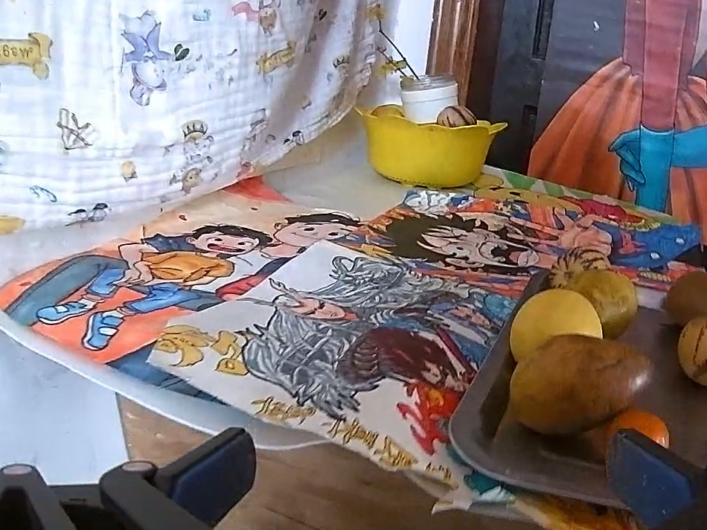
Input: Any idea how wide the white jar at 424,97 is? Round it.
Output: 0.08m
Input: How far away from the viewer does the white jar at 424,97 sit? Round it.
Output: 0.72m
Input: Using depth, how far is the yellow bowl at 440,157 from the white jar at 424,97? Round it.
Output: 0.09m
